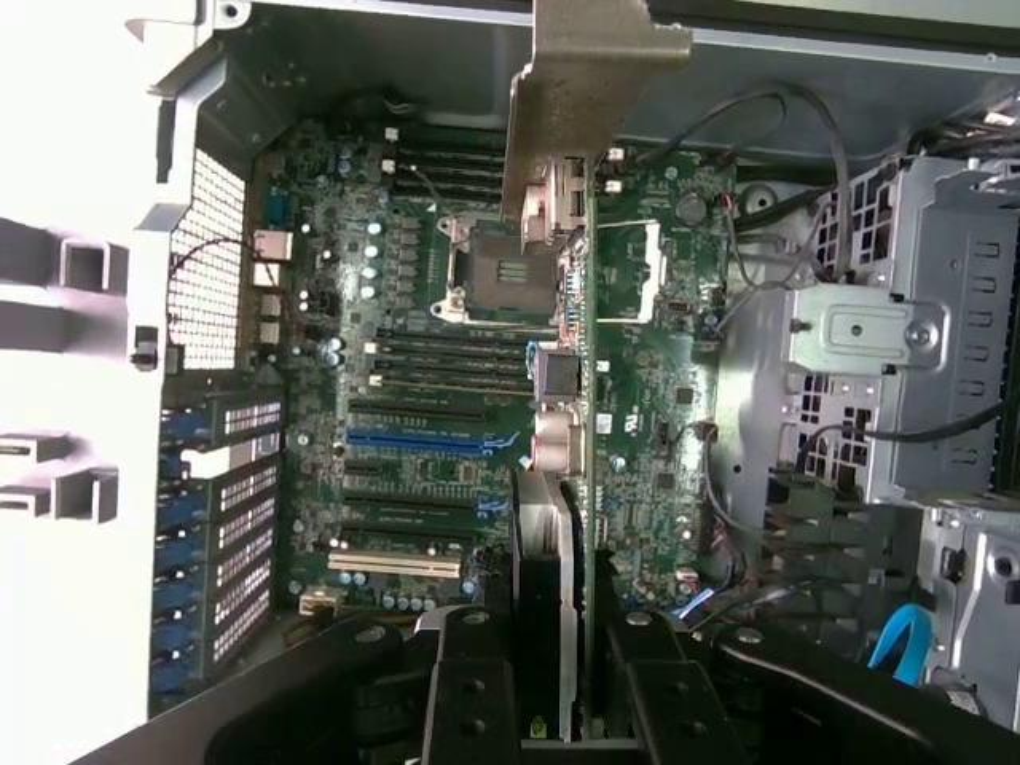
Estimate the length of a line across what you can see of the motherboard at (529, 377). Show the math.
True size ~ 30.1 cm
Opposite edges: (258, 363), (715, 387)
Apparent size = sqrt((715 - 258)**2 + (387 - 363)**2) = 458 px
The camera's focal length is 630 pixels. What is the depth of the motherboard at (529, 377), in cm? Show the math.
Depth = focal length * true size / apparent size = 630 * 30.1 / 458 = 41.4 cm
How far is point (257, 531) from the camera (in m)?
0.380
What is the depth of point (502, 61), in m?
0.315
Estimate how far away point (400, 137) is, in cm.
40.0
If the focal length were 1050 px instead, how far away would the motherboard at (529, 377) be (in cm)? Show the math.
Depth = focal length * true size / apparent size = 1050 * 30.1 / 458 = 69.0 cm
